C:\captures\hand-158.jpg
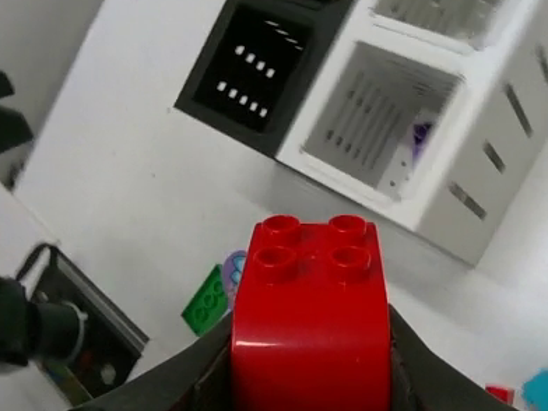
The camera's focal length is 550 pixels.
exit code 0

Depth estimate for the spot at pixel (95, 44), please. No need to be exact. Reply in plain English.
It's about 29 inches away.

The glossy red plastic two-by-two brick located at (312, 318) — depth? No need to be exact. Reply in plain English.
I'd estimate 4 inches.

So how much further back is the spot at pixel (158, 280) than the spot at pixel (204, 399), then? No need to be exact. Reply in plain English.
Depth difference is 19 inches.

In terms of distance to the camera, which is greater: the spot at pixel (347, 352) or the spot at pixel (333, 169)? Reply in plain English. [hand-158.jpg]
Probably the spot at pixel (333, 169).

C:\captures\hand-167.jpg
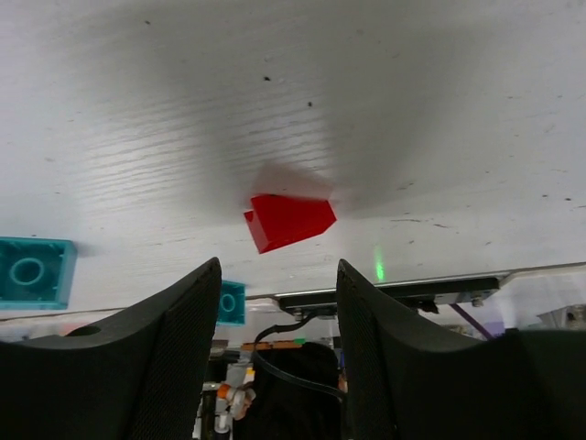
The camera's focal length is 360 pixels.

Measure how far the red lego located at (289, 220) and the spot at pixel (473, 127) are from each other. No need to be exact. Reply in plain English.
It's about 3 inches.

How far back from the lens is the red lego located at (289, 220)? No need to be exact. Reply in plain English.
Roughly 6 inches.

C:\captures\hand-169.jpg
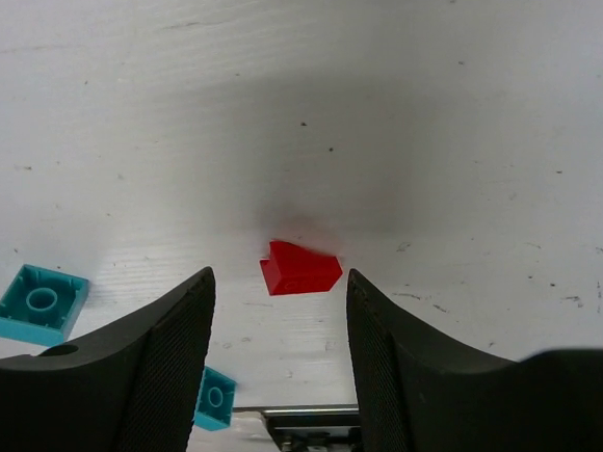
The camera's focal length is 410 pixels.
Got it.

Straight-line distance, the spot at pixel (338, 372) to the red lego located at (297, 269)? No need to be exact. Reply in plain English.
Somewhere around 5 inches.

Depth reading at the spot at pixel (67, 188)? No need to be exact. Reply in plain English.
Maybe 7 inches.

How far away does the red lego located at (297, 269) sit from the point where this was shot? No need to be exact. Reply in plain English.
It's roughly 7 inches from the lens.

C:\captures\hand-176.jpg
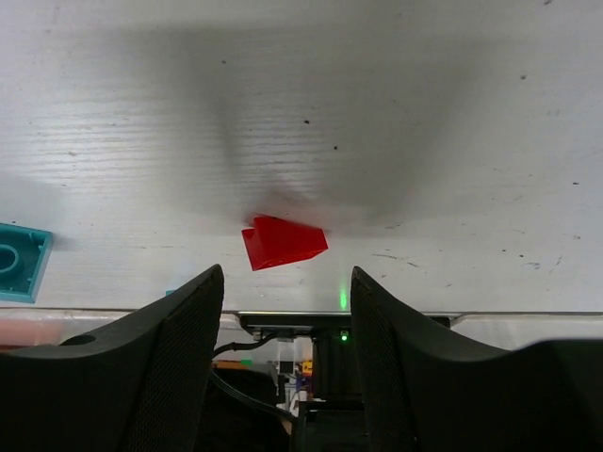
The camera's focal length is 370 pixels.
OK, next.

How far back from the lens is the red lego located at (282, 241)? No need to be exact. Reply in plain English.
Somewhere near 6 inches.

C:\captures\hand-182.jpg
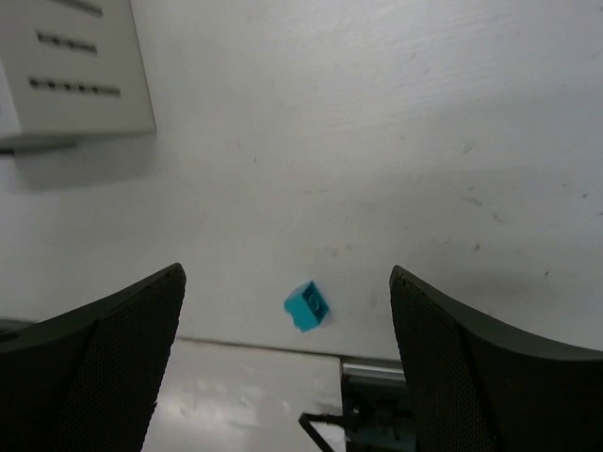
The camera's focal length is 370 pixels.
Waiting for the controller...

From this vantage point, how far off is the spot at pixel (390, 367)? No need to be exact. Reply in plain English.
13 inches.

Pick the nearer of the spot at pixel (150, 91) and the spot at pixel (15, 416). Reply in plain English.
Looks like the spot at pixel (15, 416).

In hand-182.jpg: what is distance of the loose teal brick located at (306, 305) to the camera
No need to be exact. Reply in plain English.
The camera is 12 inches from the loose teal brick located at (306, 305).

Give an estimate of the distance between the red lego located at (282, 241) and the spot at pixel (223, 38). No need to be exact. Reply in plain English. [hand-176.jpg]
My estimate is 4 inches.

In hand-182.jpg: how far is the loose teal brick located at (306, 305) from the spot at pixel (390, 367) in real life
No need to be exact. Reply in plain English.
Somewhere around 4 inches.

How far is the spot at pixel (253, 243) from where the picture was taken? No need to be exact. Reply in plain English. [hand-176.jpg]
The spot at pixel (253, 243) sits about 6 inches away.

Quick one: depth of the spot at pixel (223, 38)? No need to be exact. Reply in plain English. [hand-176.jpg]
Looks like 3 inches.

